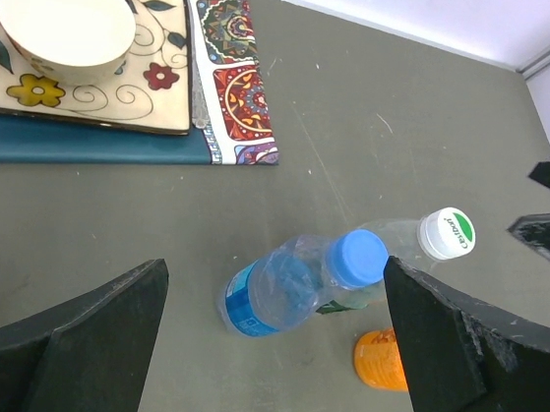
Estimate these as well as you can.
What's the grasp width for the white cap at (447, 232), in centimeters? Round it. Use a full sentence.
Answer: The width of the white cap at (447, 232) is 4 centimeters.
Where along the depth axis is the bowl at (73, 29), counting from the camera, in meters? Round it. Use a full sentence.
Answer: The bowl at (73, 29) lies at roughly 0.36 meters from the camera.
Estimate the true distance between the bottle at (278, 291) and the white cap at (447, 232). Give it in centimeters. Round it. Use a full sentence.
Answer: The estimated distance from the white cap at (447, 232) to the bottle at (278, 291) is 12 centimeters.
